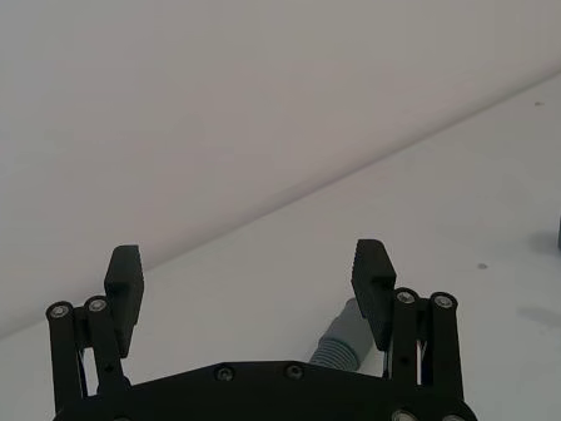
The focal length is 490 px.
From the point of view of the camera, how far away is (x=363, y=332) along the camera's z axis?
11.34 inches

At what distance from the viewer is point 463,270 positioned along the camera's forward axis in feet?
1.132

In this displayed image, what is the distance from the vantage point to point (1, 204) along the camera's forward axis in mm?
303

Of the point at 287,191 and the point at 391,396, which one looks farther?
the point at 287,191

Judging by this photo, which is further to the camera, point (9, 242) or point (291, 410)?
point (9, 242)

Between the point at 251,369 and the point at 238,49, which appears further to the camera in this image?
the point at 238,49

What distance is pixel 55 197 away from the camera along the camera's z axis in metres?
0.323

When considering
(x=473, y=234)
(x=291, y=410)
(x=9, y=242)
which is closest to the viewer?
(x=291, y=410)

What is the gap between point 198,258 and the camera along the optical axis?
0.377 m

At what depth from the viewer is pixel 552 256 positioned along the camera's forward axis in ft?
1.160

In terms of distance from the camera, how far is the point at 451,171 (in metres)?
0.457

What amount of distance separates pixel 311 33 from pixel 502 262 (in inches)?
8.81

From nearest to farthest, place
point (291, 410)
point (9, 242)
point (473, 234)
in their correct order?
point (291, 410) < point (9, 242) < point (473, 234)

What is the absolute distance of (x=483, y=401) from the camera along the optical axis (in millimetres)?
260

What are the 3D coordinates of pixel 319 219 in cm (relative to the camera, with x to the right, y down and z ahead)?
(3.1, 0.8, 40.7)

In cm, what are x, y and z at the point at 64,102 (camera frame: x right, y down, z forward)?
(-13.9, -7.0, 30.5)

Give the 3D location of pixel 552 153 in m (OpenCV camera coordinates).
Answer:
(0.250, -0.053, 0.476)

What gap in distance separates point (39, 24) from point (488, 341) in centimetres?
32.2

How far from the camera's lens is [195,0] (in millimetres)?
331

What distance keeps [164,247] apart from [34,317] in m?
0.107

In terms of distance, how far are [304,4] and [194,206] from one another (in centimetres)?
18.0

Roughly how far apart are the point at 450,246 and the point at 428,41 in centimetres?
22.1

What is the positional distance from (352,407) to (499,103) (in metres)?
0.555
